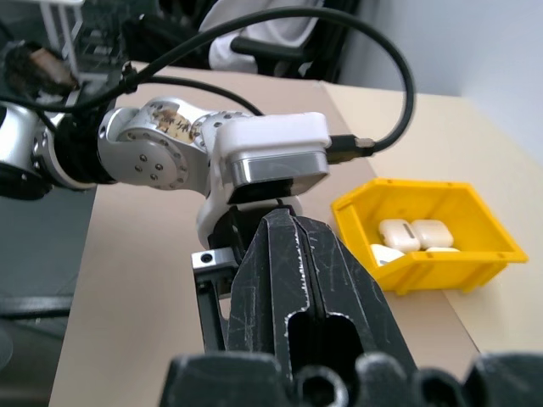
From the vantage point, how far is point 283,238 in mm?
72

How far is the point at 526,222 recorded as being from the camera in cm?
48.4

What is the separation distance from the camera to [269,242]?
71 mm

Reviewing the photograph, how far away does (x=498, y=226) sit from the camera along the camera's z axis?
0.379 metres

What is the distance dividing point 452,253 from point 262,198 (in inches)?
10.20

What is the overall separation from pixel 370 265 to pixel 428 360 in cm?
10.3

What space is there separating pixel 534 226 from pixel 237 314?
1.894ft

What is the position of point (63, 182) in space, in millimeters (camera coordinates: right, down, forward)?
(-164, -15, 267)

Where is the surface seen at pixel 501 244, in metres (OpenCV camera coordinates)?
(0.260, 0.049, 0.368)

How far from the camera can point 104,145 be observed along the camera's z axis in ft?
0.780

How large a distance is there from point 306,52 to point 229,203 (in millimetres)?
898

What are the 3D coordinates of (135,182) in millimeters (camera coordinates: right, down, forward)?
(-103, -14, 263)

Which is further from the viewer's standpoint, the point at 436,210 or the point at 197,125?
the point at 436,210

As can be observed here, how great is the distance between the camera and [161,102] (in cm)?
23.5

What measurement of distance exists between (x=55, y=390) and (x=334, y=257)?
285 mm

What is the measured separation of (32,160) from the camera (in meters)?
0.254

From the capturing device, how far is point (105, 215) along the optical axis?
0.367 meters

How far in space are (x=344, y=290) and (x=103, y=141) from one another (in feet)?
0.737

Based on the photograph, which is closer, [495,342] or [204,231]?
[204,231]

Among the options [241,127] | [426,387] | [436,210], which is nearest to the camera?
[426,387]

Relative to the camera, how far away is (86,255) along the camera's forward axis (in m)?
0.330

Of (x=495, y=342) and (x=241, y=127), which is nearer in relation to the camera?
(x=241, y=127)

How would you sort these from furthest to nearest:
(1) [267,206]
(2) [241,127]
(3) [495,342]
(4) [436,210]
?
(4) [436,210], (3) [495,342], (1) [267,206], (2) [241,127]
